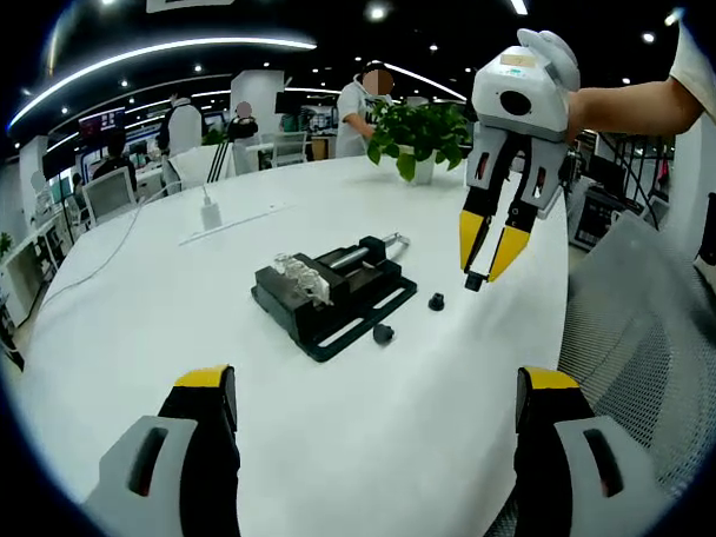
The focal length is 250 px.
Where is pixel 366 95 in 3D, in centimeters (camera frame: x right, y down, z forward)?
(4.8, -128.3, 153.6)

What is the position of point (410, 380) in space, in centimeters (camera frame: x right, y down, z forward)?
(4.1, 9.1, 18.3)

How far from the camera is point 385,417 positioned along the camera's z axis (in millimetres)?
156

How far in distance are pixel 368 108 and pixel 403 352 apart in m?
1.840

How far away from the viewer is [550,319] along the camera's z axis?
0.231 metres

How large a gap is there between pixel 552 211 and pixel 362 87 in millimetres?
1587

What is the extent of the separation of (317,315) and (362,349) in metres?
0.050

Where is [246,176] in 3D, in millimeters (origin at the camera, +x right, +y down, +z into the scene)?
(-493, -401, 964)

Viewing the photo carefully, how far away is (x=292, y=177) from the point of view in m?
0.879

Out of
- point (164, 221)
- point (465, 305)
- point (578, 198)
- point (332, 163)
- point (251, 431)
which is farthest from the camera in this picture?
point (578, 198)

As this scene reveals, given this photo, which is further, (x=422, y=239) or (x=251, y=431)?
(x=422, y=239)

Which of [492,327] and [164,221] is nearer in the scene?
[492,327]

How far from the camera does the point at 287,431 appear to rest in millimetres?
144

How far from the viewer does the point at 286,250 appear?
37.0 centimetres

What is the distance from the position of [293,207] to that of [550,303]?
0.534 m

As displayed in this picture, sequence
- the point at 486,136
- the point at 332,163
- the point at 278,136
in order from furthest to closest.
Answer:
the point at 278,136
the point at 332,163
the point at 486,136

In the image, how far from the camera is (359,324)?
233 millimetres

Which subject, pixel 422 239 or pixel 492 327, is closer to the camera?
pixel 492 327

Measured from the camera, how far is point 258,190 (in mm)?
719

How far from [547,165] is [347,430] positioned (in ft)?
0.797

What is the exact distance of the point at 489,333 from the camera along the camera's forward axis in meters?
0.222

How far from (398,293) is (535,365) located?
0.171 meters

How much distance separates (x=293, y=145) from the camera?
312.3 cm
